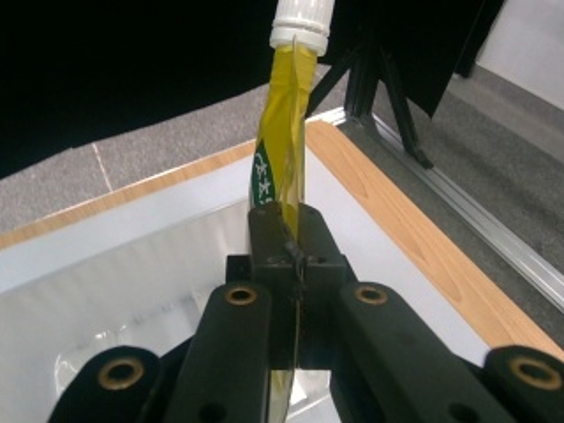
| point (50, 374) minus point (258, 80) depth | -1097 millimetres |
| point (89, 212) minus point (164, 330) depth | 94 millimetres |
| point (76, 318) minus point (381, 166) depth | -1063 millimetres |
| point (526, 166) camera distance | 1353 millimetres |
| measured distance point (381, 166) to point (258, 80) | 535 millimetres |
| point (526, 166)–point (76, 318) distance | 1462 millimetres |
